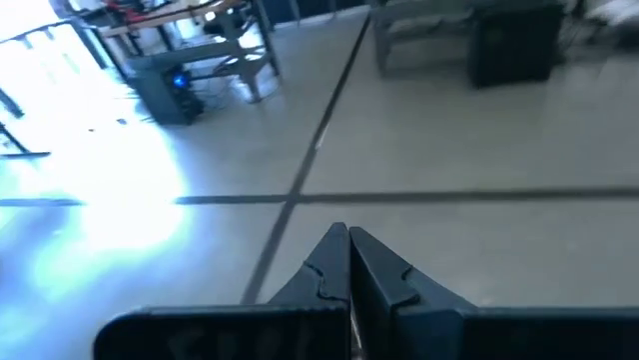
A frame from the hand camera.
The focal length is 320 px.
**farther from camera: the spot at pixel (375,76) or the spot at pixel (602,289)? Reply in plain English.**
Seen from the camera, of the spot at pixel (375,76) and the spot at pixel (602,289) the further one is the spot at pixel (375,76).

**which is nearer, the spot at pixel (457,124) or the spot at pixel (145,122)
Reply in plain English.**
In the comparison between the spot at pixel (457,124) and the spot at pixel (145,122), the closer to the camera is the spot at pixel (457,124).

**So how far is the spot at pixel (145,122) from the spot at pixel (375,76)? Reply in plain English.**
distance from the spot at pixel (145,122) to the spot at pixel (375,76) is roughly 2.33 m

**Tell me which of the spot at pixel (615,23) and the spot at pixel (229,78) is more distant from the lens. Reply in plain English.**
Comparing the spot at pixel (229,78) and the spot at pixel (615,23), the more distant object is the spot at pixel (229,78).

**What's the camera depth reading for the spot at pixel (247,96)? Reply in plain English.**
From the viewpoint of this photo, the spot at pixel (247,96) is 3.12 m away.

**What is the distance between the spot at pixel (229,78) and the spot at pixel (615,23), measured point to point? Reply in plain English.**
The 3D distance between the spot at pixel (229,78) and the spot at pixel (615,23) comes to 3.16 m.

